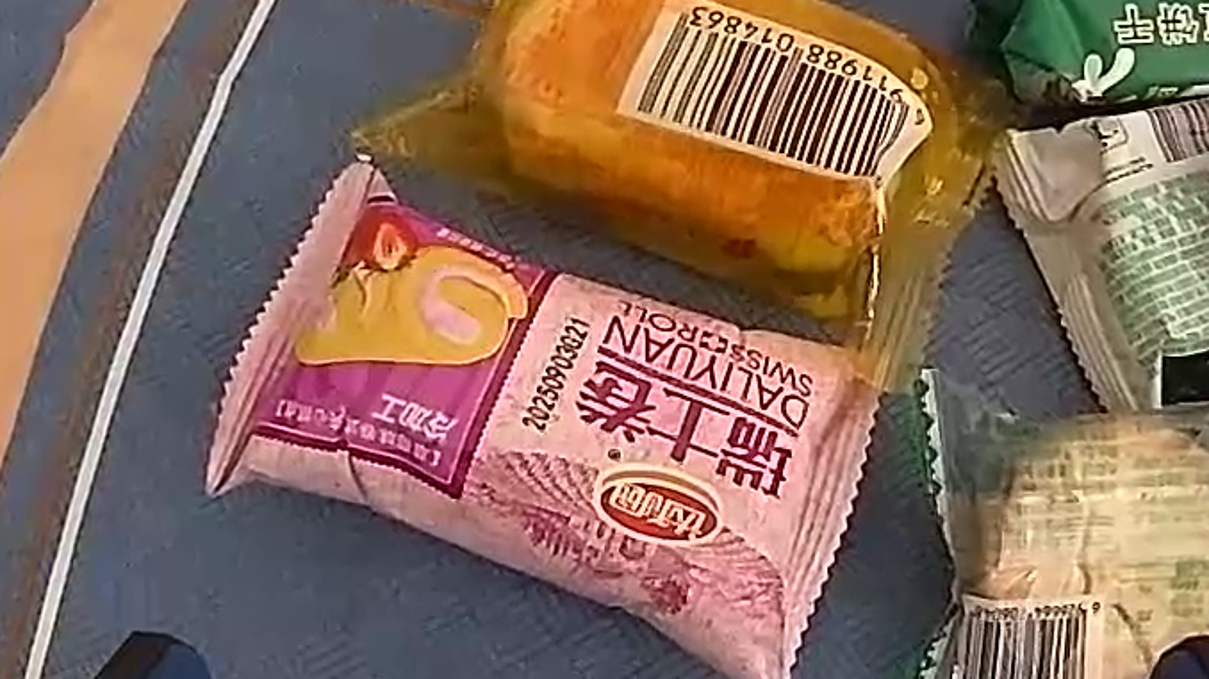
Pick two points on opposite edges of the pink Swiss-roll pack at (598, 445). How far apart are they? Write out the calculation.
True span ≈ 10.1 cm
Opposite edges: (259, 315), (840, 539)
Span in pixels = √((840 − 259)² + (539 − 315)²) = 623 px
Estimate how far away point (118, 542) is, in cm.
17.7
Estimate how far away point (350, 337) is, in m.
0.163
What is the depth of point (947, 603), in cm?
18.6
